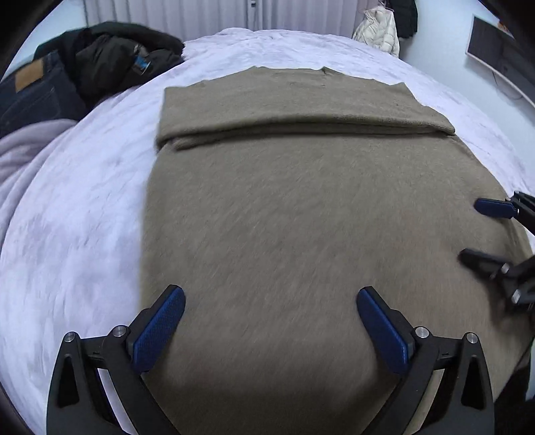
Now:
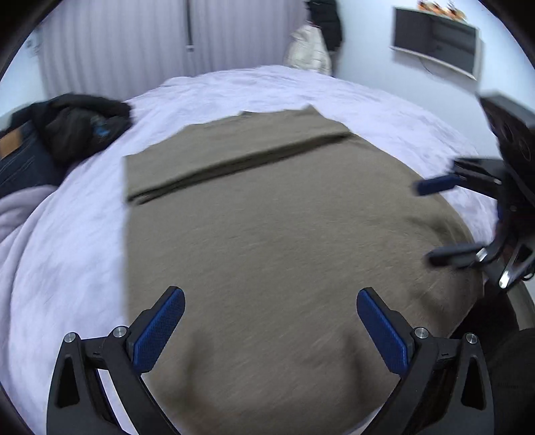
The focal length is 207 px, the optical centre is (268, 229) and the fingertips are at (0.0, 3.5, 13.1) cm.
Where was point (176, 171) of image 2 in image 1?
[230, 115]
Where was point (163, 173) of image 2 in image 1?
[213, 115]
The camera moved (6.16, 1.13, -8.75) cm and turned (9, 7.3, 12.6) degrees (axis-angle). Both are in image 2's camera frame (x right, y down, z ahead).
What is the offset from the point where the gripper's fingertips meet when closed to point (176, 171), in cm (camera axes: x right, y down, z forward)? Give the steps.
In image 1: (230, 115)
Lens distortion: too large to triangulate
Depth by eye ≈ 27.4 cm
Right of the camera ≈ -13.6 cm
Down from the camera ≈ -8.4 cm
From the fingertips = (right, down, depth) − fingertips = (-13.6, -8.4, 27.4) − (0.0, 3.5, 13.1) = (-13.6, -11.9, 14.3) cm
Between the fingers? no
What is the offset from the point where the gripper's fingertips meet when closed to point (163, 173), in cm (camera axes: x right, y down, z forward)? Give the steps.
In image 1: (213, 115)
Lens distortion: too large to triangulate
Depth by eye ≈ 27.5 cm
Right of the camera ≈ -15.9 cm
Down from the camera ≈ -8.3 cm
From the fingertips = (right, down, depth) − fingertips = (-15.9, -8.3, 27.5) − (0.0, 3.5, 13.1) = (-15.9, -11.8, 14.4) cm
Between the fingers? no
